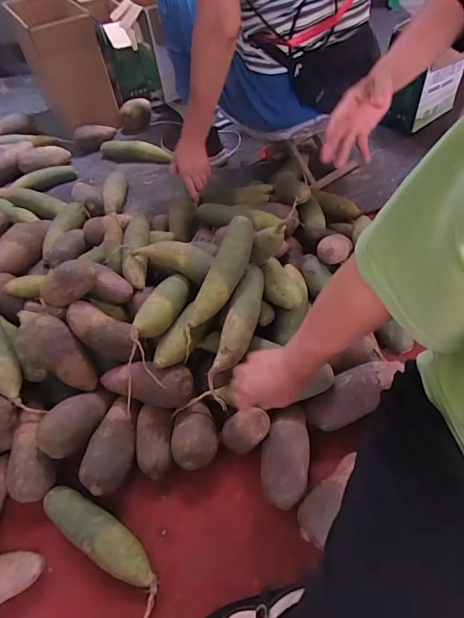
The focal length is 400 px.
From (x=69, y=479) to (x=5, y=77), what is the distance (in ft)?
6.27

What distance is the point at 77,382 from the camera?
70.5cm

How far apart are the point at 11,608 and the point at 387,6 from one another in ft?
9.39

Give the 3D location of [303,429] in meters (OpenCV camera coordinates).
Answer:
(0.117, 0.195, 0.648)

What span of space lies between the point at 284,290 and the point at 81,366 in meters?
0.38

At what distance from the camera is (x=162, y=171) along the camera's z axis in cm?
129.0

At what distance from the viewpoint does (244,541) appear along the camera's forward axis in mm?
618

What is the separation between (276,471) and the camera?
23.75 inches

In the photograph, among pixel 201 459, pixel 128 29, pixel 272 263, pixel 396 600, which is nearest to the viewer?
pixel 396 600

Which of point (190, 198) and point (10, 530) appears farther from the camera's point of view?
point (190, 198)

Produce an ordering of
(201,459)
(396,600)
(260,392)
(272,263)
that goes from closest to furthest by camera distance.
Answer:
(396,600) < (260,392) < (201,459) < (272,263)

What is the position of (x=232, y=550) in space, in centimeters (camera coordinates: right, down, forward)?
(0.1, 36.8, 61.3)

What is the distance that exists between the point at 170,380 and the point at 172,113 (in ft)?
3.88

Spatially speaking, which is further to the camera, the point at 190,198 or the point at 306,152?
the point at 306,152

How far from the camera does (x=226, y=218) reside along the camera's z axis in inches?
35.77

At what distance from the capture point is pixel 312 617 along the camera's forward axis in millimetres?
286

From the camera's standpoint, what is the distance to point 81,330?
701mm

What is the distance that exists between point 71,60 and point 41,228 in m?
0.68

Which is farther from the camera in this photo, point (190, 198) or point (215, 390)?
point (190, 198)

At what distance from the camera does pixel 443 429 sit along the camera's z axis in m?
0.34

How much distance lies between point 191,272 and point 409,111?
102.8cm

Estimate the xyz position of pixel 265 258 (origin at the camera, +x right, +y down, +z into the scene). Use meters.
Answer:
(0.062, -0.094, 0.734)

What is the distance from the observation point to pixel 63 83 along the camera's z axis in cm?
135.1
